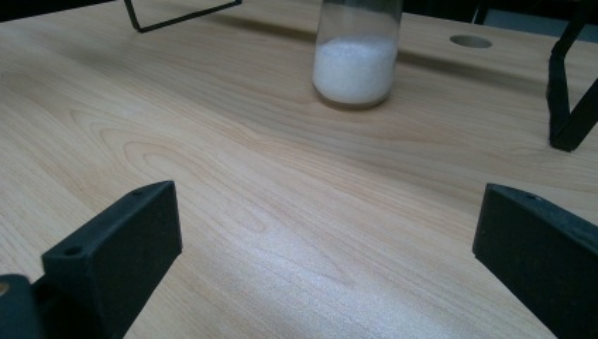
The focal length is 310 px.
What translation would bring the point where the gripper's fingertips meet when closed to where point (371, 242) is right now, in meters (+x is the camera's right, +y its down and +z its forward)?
(0.021, 0.024, 0.015)

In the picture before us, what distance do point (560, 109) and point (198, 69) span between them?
27.2 centimetres

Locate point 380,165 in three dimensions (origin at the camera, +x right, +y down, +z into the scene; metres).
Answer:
(0.044, -0.002, 0.165)

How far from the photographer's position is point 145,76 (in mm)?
246

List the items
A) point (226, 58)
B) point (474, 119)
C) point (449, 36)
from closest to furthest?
1. point (474, 119)
2. point (226, 58)
3. point (449, 36)

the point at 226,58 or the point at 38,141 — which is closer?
the point at 38,141

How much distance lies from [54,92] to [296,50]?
20.2cm

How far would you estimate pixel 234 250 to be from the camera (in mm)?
123

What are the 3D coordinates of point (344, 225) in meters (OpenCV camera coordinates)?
(0.020, 0.024, 0.134)

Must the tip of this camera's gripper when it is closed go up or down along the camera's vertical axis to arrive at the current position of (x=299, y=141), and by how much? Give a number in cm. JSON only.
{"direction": "up", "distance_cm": 2.3}

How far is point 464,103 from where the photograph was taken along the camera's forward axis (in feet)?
0.723

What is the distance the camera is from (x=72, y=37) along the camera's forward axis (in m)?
0.313

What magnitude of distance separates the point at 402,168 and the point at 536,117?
121 millimetres

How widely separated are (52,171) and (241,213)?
106 millimetres

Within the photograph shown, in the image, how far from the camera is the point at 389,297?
110mm

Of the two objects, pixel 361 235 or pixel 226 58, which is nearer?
pixel 361 235

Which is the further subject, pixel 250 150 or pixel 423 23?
pixel 423 23

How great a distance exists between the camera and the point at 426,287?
0.113 metres

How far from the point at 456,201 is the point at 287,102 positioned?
0.126 meters

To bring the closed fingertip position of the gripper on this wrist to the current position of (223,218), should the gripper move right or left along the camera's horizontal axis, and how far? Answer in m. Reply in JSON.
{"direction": "left", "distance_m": 0.042}

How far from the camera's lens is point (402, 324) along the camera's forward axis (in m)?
0.103

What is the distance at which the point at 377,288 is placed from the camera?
0.112 metres

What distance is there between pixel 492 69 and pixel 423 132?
0.138 metres

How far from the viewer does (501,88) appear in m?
0.242

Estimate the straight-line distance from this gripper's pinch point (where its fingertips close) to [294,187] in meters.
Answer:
0.041

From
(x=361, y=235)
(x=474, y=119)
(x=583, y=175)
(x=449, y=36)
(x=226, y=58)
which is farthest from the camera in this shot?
(x=449, y=36)

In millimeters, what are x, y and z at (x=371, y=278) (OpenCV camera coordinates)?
(27, 41, 115)
